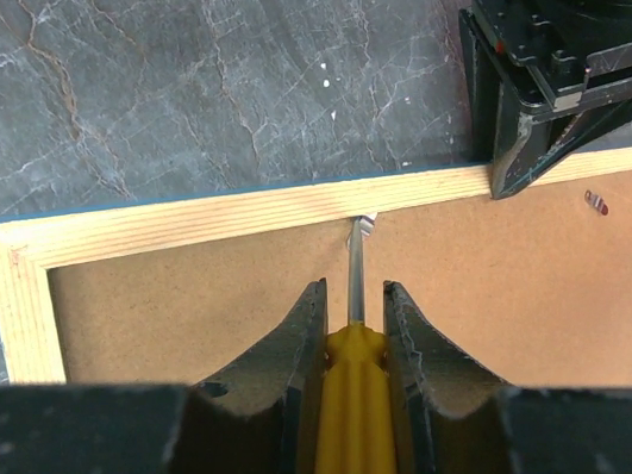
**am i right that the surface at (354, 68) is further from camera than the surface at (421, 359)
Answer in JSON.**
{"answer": true}

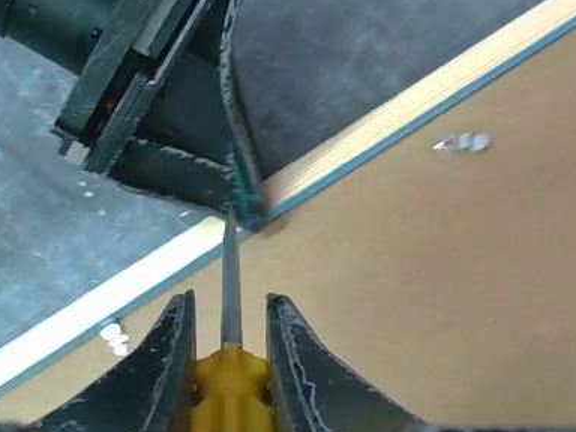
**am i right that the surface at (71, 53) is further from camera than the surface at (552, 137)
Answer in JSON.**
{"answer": false}

